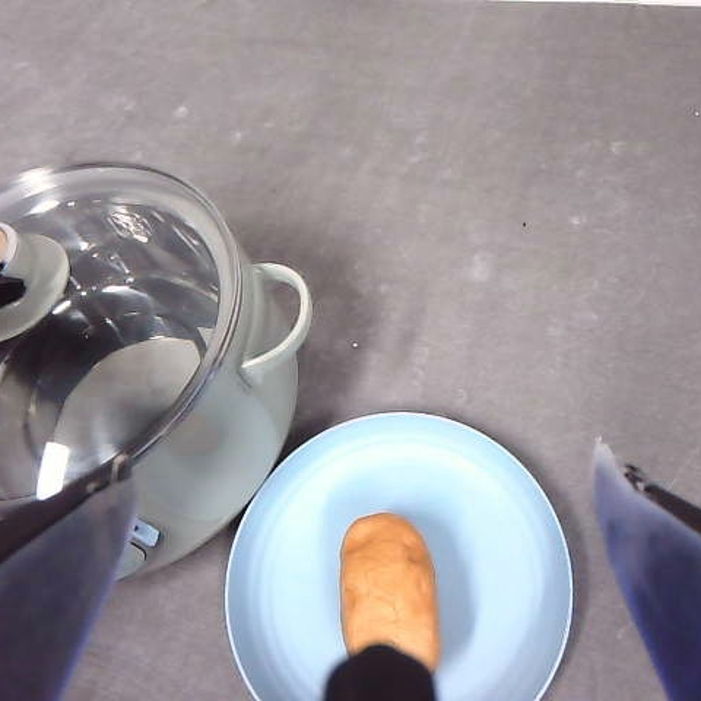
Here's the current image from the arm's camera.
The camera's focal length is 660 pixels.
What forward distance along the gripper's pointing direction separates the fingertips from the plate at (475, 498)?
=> 23.7 cm more.
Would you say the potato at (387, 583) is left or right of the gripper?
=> Right, as far as I can tell.
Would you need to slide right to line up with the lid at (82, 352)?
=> No.
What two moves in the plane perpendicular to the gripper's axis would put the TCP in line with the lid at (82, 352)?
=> To center the lid at (82, 352) on the tool axis, the gripper moves 21.3 cm left and 10.9 cm down.
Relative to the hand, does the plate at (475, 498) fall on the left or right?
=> Easy: right.
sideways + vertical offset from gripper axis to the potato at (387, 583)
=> It's 1.0 cm right and 16.7 cm down.
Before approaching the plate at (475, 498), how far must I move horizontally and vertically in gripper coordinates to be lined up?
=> Move the gripper 6.7 cm right and 16.6 cm down.
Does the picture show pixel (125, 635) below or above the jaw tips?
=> In the picture, pixel (125, 635) is below the jaw tips.
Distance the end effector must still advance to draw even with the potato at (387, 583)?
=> 16.1 cm more.
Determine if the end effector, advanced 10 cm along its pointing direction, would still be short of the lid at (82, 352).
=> Yes.
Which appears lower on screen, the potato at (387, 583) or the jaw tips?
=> The potato at (387, 583) is lower in the shot.
